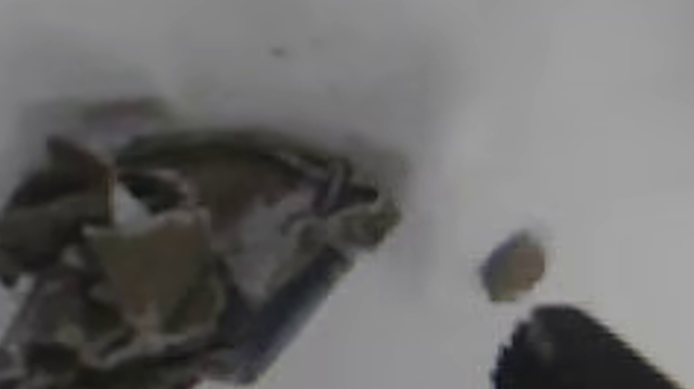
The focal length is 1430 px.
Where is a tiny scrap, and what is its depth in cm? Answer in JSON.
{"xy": [171, 255], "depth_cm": 12.1}
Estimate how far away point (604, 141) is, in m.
0.134
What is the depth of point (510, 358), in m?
0.115
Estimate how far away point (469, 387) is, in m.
0.145
